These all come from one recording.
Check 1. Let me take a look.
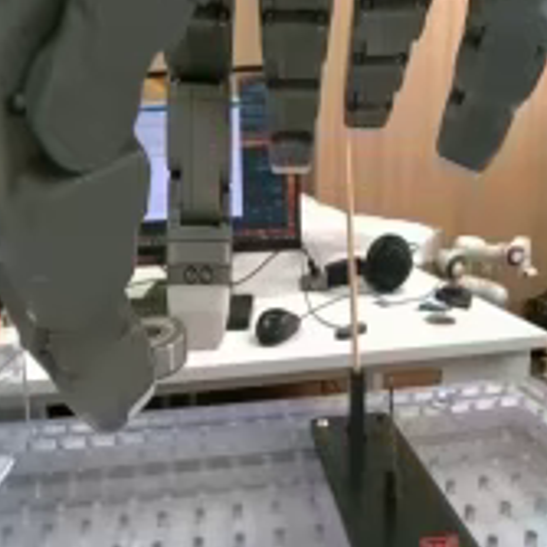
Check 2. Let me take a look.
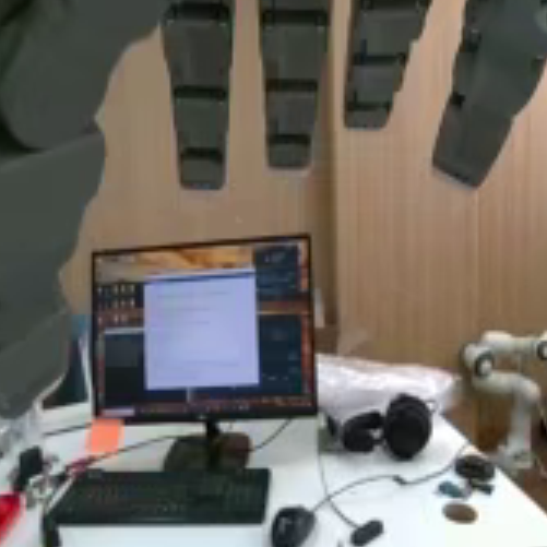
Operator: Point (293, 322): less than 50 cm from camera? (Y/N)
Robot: N
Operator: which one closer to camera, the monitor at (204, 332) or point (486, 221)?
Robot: the monitor at (204, 332)
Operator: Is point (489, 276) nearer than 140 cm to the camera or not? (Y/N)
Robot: N
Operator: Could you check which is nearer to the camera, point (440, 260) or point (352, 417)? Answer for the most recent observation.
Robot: point (352, 417)
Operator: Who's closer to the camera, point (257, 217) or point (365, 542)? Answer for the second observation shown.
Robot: point (365, 542)
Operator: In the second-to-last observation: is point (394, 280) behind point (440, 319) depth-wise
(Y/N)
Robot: Y
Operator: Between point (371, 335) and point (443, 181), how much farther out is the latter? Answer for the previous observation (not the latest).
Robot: 183.8 cm
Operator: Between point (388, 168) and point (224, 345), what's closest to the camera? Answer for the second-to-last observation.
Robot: point (224, 345)
